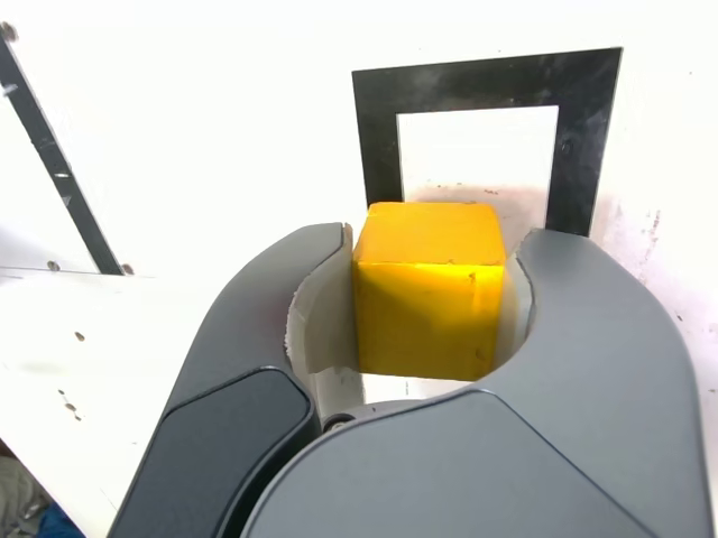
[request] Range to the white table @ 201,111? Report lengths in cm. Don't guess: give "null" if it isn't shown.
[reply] 20.4 cm
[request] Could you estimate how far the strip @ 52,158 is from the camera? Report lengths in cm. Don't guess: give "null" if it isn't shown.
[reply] 24.5 cm
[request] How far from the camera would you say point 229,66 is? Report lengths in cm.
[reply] 18.9 cm
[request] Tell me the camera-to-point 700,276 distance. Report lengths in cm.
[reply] 18.3 cm
